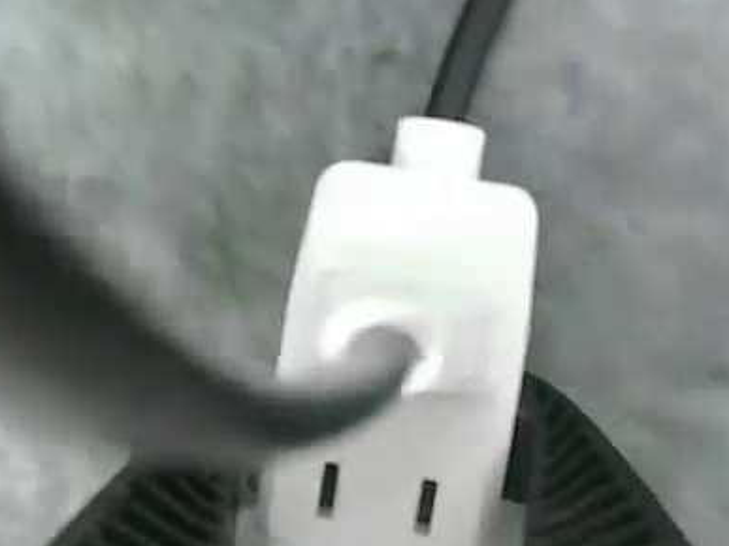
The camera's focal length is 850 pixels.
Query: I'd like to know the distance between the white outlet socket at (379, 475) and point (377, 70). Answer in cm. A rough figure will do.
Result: That's roughly 7 cm.
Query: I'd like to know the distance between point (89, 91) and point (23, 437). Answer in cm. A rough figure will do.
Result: That's roughly 6 cm.
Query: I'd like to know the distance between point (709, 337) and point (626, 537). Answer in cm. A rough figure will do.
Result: That's roughly 5 cm.
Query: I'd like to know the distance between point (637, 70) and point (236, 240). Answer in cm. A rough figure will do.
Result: That's roughly 7 cm.
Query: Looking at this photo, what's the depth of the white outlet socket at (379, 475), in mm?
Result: Approximately 109 mm.
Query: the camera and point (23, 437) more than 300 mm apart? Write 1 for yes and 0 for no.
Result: 0
